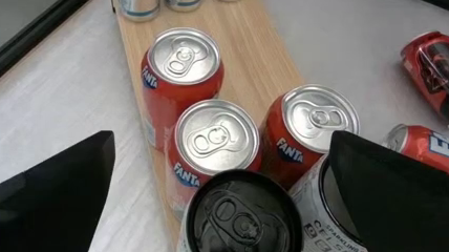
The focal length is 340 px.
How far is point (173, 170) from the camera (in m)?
0.219
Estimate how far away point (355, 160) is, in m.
0.091
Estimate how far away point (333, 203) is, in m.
0.165
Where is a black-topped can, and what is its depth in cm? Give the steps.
Location: (240, 235)
Edge pixels: (183, 220), (299, 220)
Size in pixels = 299 − 183 = 116 px
True size ≈ 5.4 cm
Depth = focal length × true size / size in pixels = 340 × 5.4 / 116 = 15.8 cm
